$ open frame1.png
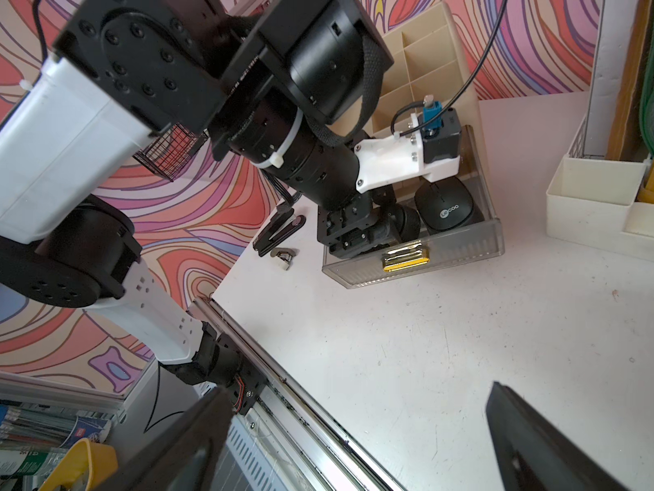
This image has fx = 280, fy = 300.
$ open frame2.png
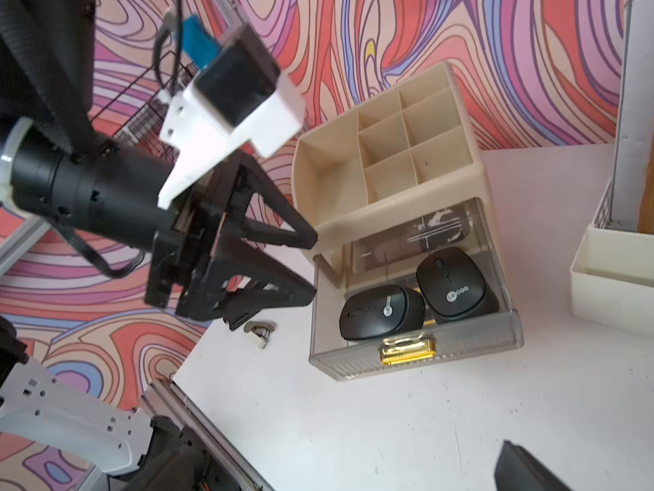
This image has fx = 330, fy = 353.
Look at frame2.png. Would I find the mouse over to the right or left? right
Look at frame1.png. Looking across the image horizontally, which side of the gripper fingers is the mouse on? right
